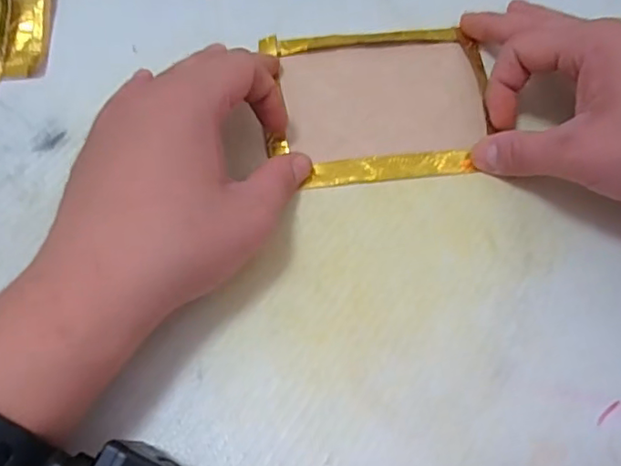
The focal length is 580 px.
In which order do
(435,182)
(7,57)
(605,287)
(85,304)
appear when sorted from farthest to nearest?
(7,57), (435,182), (605,287), (85,304)

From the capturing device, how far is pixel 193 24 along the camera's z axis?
0.342m

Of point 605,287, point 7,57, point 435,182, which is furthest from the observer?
point 7,57

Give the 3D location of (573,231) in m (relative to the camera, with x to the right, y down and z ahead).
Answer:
(0.130, -0.001, 0.279)

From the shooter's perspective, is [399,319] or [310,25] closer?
[399,319]

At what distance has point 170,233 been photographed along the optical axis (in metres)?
0.223

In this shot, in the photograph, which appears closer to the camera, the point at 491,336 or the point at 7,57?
the point at 491,336

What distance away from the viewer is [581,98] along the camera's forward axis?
0.844 ft

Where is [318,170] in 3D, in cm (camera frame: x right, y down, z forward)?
(0.4, -3.2, 30.0)

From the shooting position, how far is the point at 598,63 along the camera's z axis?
24.4cm

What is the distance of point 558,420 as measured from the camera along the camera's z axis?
0.798 ft

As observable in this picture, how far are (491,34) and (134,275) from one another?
0.748 feet

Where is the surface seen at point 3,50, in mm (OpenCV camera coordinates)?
(-170, -101, 331)

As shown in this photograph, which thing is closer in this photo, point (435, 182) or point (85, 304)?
point (85, 304)

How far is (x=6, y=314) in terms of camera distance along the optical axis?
8.25 inches

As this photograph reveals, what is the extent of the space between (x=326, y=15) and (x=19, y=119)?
0.180 meters

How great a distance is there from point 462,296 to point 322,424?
0.283 ft

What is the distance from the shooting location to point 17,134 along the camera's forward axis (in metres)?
0.311

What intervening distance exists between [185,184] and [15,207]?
116mm

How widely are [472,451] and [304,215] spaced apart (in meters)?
0.132

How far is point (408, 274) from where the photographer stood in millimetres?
273

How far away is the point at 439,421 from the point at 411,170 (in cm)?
12.5

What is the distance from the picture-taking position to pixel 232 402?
25.1 cm
